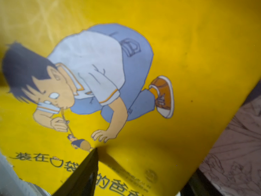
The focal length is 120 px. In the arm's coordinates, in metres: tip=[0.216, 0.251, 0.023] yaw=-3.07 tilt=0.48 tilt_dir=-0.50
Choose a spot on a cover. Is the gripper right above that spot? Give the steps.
Cover: at (189, 39)
Going straight down, the gripper lands at: (134, 155)
Gap right in the picture ≈ 0.033 m
Gap up in the picture ≈ 0.077 m
Picture right, in the arm's axes = (cos(yaw), sin(yaw)) = (cos(-3.07), sin(-3.07)) = (-0.997, -0.072)
Picture up, in the arm's axes = (-sin(yaw), cos(yaw)) = (0.072, -0.997)
Move = gap right × picture right + gap up × picture up = 0.033 × (-0.997, -0.072) + 0.077 × (0.072, -0.997) = (-0.027, -0.079) m
Goal = tip + move = (0.216, 0.251) + (-0.027, -0.079) = (0.189, 0.172) m
Length of the move = √((-0.027)² + (-0.079)²) = 0.083 m
Lined up (within 0.02 m)? 0.083 ≥ 0.02, so no
